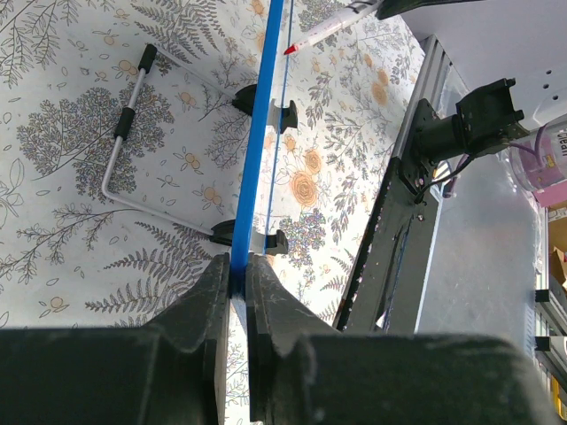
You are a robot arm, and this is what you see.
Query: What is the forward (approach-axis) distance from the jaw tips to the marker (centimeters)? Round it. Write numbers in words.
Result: fourteen centimetres
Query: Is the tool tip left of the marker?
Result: yes
